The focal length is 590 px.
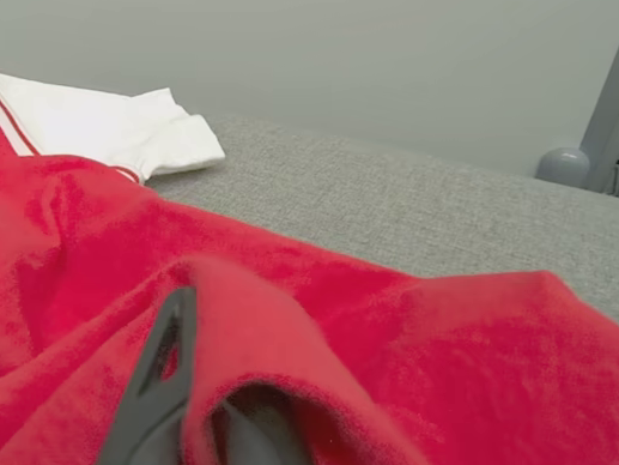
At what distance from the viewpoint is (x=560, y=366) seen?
0.138m

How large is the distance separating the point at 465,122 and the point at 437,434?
0.488 metres

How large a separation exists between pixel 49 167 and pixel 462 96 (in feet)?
1.436

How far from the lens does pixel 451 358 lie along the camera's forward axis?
0.487 feet

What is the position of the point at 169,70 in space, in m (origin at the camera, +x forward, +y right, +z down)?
(0.675, -0.162, -0.189)

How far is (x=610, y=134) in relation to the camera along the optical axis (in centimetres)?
55.9

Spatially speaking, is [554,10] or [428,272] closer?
[428,272]

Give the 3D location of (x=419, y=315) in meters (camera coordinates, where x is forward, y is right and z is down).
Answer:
(0.164, 0.028, 0.022)

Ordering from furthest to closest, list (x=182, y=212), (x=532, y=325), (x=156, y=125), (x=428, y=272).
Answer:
(x=156, y=125) → (x=428, y=272) → (x=182, y=212) → (x=532, y=325)

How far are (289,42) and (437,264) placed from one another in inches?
16.82

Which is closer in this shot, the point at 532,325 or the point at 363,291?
the point at 532,325

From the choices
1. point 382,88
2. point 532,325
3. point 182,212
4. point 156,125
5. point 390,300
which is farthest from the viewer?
point 382,88

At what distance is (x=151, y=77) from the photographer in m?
0.684

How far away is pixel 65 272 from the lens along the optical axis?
0.626ft

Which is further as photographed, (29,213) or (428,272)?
(428,272)

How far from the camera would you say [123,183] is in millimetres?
215

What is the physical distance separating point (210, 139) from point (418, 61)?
0.335 metres

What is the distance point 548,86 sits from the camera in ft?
1.800

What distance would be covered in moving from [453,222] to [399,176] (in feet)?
0.144

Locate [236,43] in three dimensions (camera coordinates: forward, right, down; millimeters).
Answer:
(626, -78, -199)

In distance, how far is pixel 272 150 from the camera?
0.308m

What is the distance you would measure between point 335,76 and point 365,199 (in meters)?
0.363

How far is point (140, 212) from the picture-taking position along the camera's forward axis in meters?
0.198
